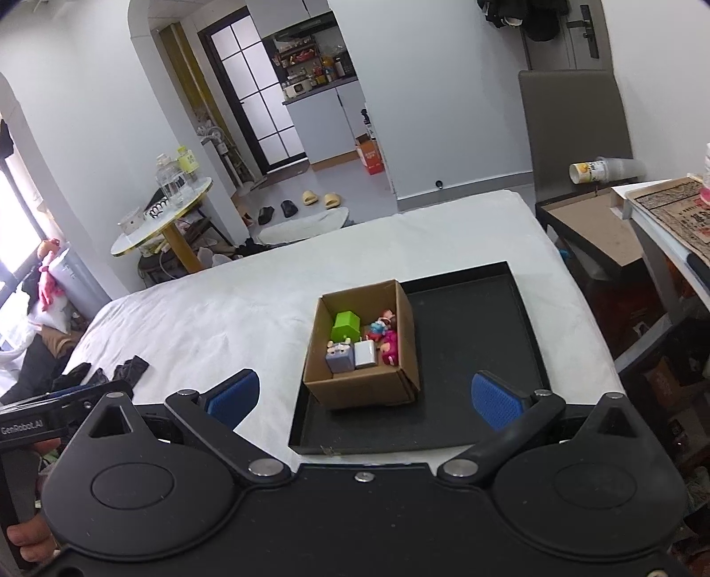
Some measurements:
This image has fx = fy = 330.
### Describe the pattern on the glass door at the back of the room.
A grid of dark bars over pale panes

### Could you estimate how far point (183, 381) is from the camera, in millimeters? Reply in plain English.
Maybe 689 mm.

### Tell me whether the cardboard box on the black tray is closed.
No, it's open.

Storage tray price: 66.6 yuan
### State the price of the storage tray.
The storage tray costs 66.6 yuan.

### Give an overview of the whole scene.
A black two-armed gripper with blue pads faces a surface covered in white cloth, where a small open cardboard box of colourful items sits on a black tray. Behind it are a small round-edged table, a grey chair holding a cardboard tray and a paper cup, and shoes on the floor. An archway leads to a kitchen area with a glass-paned door.

### Point (352, 100) or the white cube located at (366, 353), farther from camera? Reply in plain English.
Point (352, 100).

